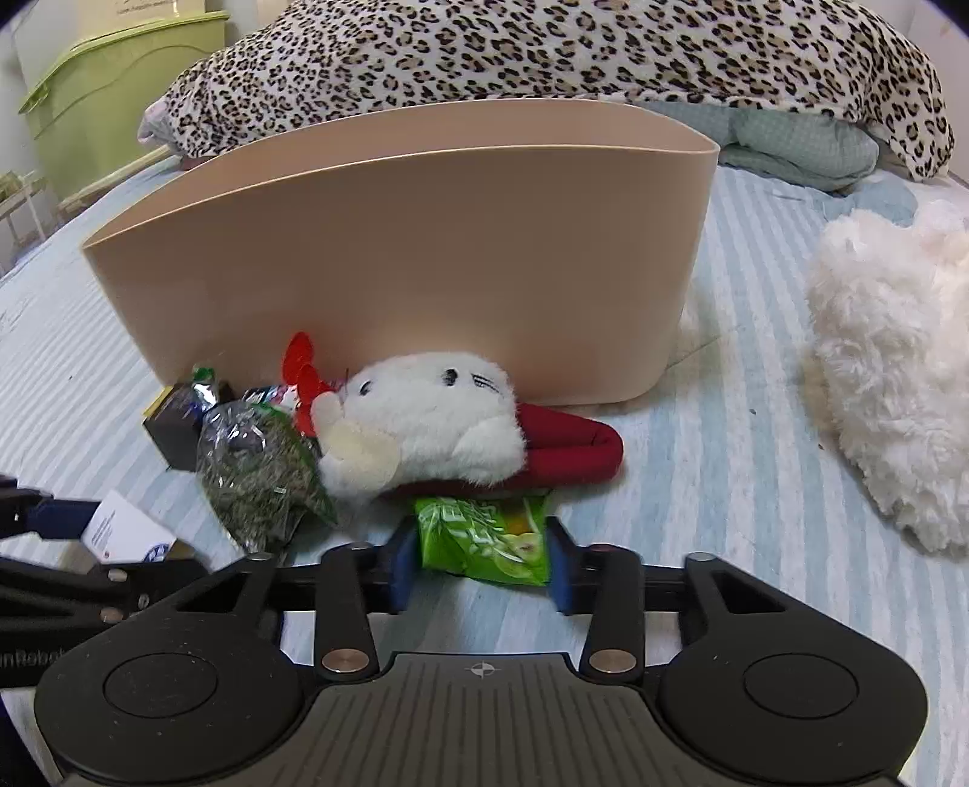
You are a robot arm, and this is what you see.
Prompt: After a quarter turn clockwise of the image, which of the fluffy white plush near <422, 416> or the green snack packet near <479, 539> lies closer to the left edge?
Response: the green snack packet

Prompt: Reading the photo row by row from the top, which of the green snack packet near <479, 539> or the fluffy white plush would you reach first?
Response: the fluffy white plush

